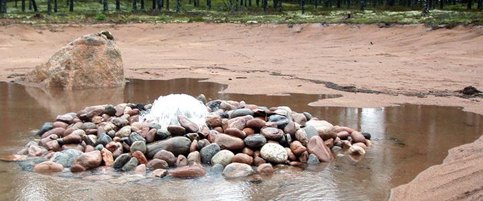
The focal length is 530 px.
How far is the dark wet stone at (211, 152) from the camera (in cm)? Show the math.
Endpoints: (216, 143), (201, 162)
True span ≈ 24.7 cm
Span in the image = √((216 - 201)² + (162 - 143)²) = 24 px
Depth = focal length × true span / span in the image = 530 × 24.7 / 24 = 545.5 cm
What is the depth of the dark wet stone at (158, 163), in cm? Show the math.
Endpoints: (146, 165), (168, 164)
True span ≈ 22.0 cm
Span in the image = √((168 - 146)² + (165 - 164)²) = 22 px
Depth = focal length × true span / span in the image = 530 × 22.0 / 22 = 530.0 cm
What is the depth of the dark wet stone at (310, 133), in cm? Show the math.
Endpoints: (306, 125), (311, 137)
True span ≈ 14.6 cm
Span in the image = √((311 - 306)² + (137 - 125)²) = 13 px
Depth = focal length × true span / span in the image = 530 × 14.6 / 13 = 595.2 cm
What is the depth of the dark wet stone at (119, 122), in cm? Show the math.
Endpoints: (111, 122), (129, 122)
True span ≈ 21.4 cm
Span in the image = 129 - 111 = 18 px
Depth = focal length × true span / span in the image = 530 × 21.4 / 18 = 630.1 cm
